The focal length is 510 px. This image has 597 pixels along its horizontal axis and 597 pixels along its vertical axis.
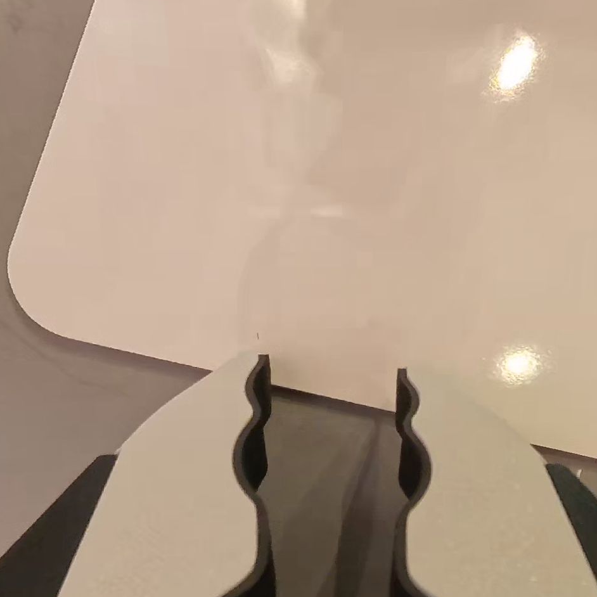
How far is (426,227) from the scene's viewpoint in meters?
0.170

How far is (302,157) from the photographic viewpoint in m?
0.173

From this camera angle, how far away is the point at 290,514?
130 millimetres

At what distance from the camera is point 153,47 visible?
179 millimetres

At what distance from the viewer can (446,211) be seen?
173 millimetres

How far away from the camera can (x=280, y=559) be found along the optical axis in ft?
0.412

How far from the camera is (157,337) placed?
144 millimetres

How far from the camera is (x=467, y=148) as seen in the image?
7.23 inches
